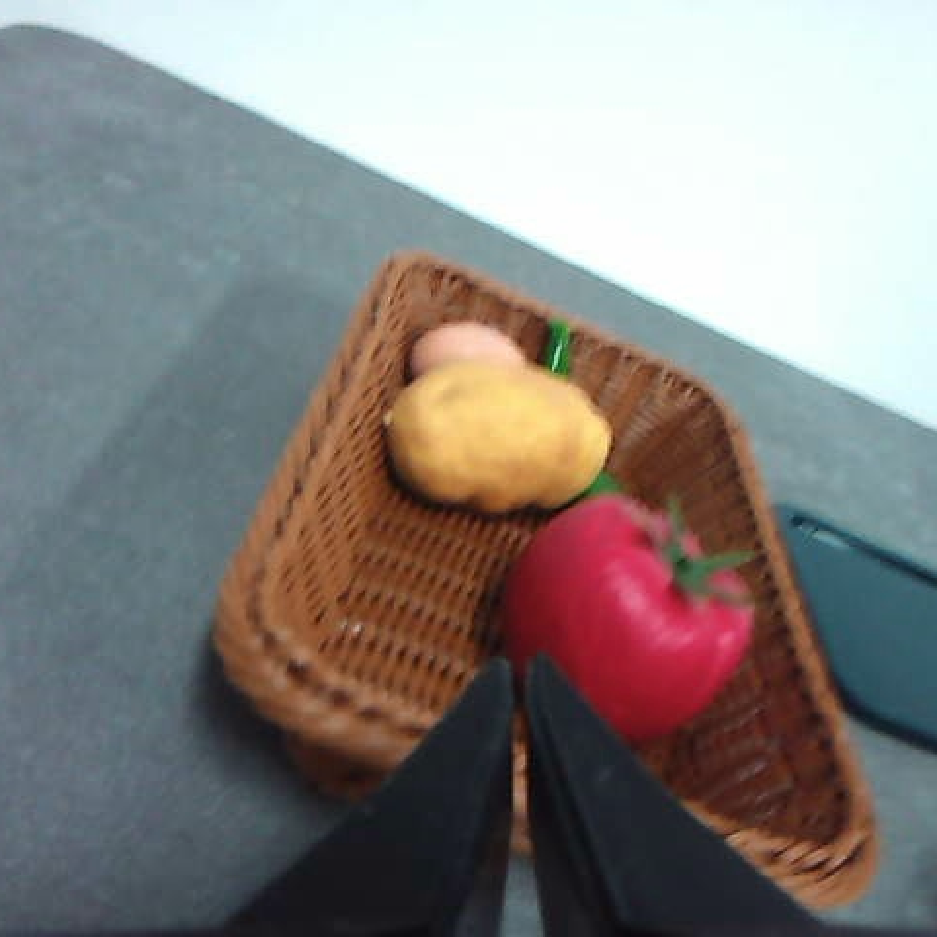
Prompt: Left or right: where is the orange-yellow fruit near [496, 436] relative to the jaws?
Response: Easy: left.

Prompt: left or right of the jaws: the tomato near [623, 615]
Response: I'd say right.

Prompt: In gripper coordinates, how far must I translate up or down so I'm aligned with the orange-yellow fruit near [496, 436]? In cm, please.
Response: It's 3.7 cm down in the gripper's frame.

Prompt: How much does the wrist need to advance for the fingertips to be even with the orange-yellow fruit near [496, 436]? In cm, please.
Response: Something like 22.0 cm.

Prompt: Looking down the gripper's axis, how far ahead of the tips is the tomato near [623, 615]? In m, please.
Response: About 0.129 m, forward only.

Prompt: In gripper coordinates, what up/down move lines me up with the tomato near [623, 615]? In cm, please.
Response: Move 6.4 cm down.

